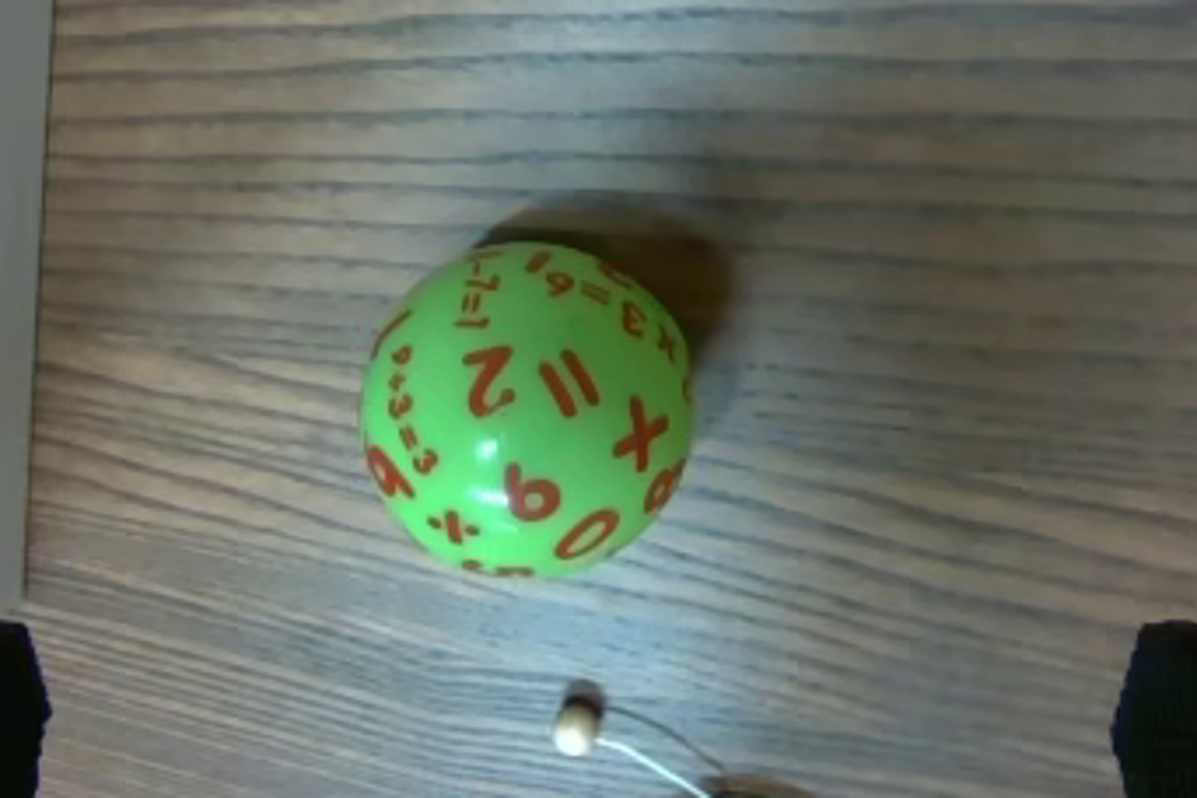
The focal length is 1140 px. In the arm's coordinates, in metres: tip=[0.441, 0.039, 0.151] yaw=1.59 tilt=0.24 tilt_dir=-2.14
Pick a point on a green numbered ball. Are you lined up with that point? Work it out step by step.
Green numbered ball: at (530, 351)
Going straight down, the gripper lands at: (715, 223)
Offset right in the image: about -0.027 m
Offset up in the image: about -0.010 m
Image right, in the arm's axes = (cos(yaw), sin(yaw)) = (cos(1.59), sin(1.59)) = (-0.019, 1.000)
Image up, in the arm's axes = (-sin(yaw), cos(yaw)) = (-1.000, -0.019)
Move = offset right * image right + offset up * image up = -0.027 * (-0.019, 1.000) + (-0.010) * (-1.000, -0.019) = (0.011, -0.027) m
New position = tip + move = (0.441, 0.039) + (0.011, -0.027) = (0.452, 0.012) m
Length of the move = sqrt(0.011^2 + (-0.027)^2) = 0.029 m
Lined up (within 0.02 m)? 0.029 >= 0.02, so no
